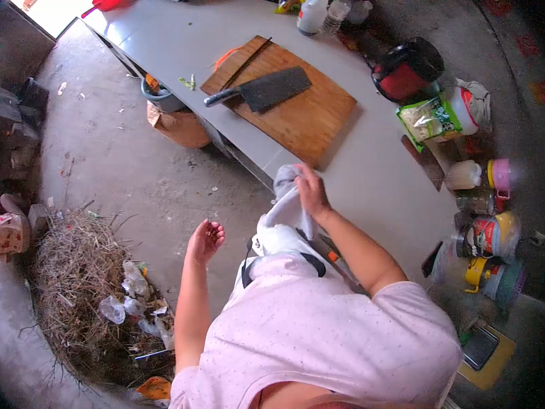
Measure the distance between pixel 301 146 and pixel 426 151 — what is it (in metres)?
0.523

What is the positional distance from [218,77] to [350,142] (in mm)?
432

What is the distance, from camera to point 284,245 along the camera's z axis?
2.134ft

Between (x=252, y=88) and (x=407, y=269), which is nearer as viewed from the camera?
(x=252, y=88)

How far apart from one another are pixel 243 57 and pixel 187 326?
70.5 centimetres

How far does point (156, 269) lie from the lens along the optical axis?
1251 mm

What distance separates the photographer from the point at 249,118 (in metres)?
0.522

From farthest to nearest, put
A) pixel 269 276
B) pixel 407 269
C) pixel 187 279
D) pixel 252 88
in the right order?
pixel 407 269 → pixel 252 88 → pixel 187 279 → pixel 269 276

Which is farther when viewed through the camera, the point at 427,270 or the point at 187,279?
the point at 427,270

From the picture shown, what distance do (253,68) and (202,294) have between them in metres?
0.607

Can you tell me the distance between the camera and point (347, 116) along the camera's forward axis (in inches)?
22.18

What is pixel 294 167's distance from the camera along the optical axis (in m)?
0.427

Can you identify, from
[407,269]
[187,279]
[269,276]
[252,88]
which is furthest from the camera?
[407,269]

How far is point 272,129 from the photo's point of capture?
1.756 ft

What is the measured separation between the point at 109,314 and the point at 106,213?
745mm

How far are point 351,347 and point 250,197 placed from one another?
3.816 ft

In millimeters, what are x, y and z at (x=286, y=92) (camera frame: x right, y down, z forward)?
(42, -313, 527)

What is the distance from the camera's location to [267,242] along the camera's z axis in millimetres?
723

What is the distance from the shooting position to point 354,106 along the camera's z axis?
57.1 centimetres

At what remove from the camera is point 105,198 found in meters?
1.177

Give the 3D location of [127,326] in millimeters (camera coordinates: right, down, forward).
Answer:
(-1013, 885, 1030)

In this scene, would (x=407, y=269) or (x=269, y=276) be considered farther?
(x=407, y=269)

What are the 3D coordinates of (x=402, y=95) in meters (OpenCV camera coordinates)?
(0.479, -0.388, 0.569)
